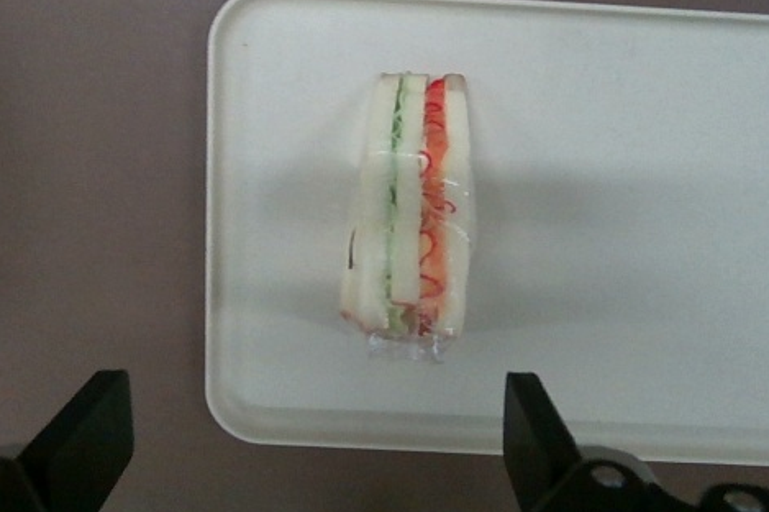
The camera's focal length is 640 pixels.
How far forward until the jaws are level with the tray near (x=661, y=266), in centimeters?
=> 20.1 cm
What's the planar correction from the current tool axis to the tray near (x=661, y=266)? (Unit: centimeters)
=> right: 18.2 cm, down: 3.4 cm
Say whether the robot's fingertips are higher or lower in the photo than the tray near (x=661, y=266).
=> lower
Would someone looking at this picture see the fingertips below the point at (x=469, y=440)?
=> no
